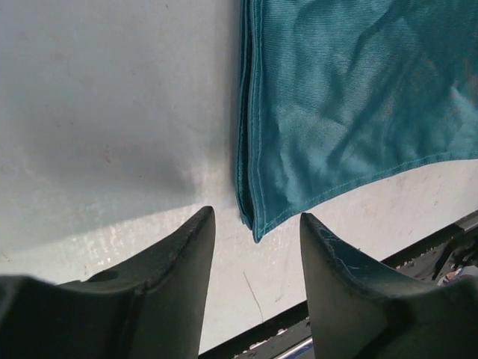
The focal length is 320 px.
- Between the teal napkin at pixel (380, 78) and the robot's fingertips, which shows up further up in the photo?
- The teal napkin at pixel (380, 78)
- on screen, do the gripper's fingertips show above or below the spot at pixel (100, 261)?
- Above
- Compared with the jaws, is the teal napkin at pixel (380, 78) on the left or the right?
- Right
